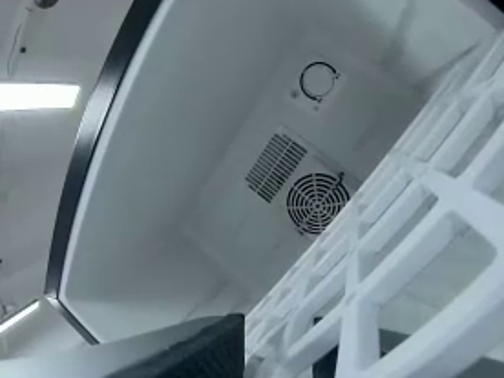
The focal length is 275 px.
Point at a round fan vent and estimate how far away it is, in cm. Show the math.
Location: (314, 199)
Opposite edges: (292, 222), (338, 175)
Span in the image = sqrt((338 - 292)**2 + (222 - 175)**2) = 66 px
Physical span ~ 8.4 cm
Depth = focal length * physical span / span in the image = 275 * 8.4 / 66 = 35.0 cm
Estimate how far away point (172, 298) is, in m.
0.303
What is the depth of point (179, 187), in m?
0.306
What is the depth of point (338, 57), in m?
0.302
